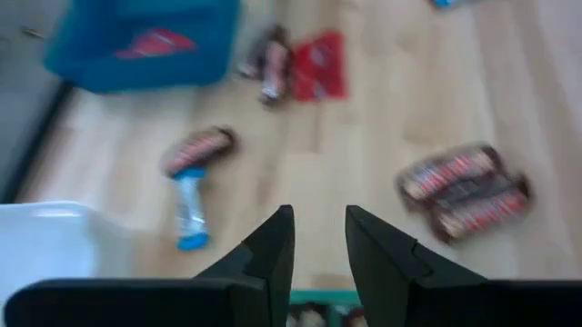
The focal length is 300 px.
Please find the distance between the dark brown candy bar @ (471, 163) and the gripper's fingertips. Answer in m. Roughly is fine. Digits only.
0.22

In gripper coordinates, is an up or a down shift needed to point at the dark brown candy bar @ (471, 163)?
down

